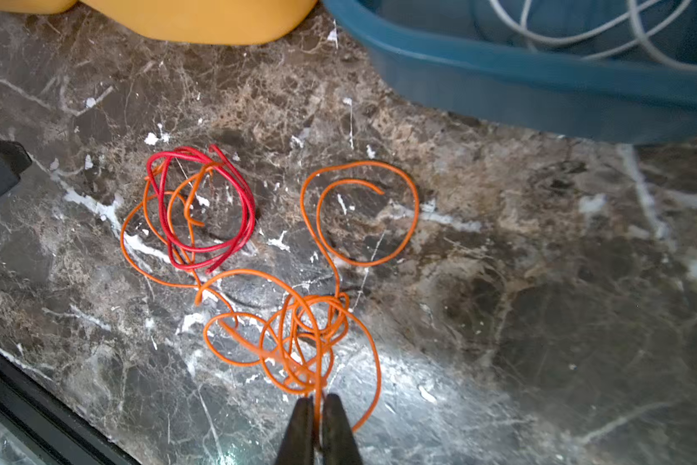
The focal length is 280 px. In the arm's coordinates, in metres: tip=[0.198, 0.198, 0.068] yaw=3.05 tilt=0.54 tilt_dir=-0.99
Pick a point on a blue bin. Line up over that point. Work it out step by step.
Blue bin: pixel (446, 53)
Where the gripper would land: (355, 345)
Gap right in the picture: about 0.037 m
Gap up in the picture: about 0.096 m
Picture right, in the arm's axes = (cos(yaw), sin(yaw)) = (cos(3.05), sin(3.05)) = (-0.996, 0.091)
Picture up, in the arm's axes = (-sin(yaw), cos(yaw)) = (-0.091, -0.996)
Move = gap right * picture right + gap up * picture up = 0.037 * (-0.996, 0.091) + 0.096 * (-0.091, -0.996) = (-0.046, -0.092) m
New position = tip + move = (0.198, 0.198) + (-0.046, -0.092) = (0.152, 0.106) m
Length of the move = sqrt((-0.046)^2 + (-0.092)^2) = 0.103 m
Lined up before the move (within 0.02 m)? 0.103 >= 0.02, so no
